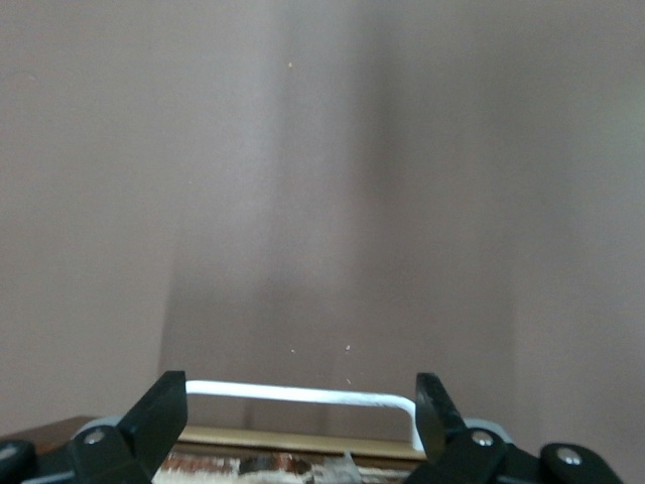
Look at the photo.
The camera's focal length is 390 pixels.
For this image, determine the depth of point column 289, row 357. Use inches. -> ~15.3 in
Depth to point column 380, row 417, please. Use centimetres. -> ~37.6 cm
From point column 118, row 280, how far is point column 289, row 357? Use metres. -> ~0.198 m
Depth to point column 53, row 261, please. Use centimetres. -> ~41.4 cm
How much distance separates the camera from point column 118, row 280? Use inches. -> ~16.1 in
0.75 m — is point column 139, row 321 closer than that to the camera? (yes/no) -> Yes
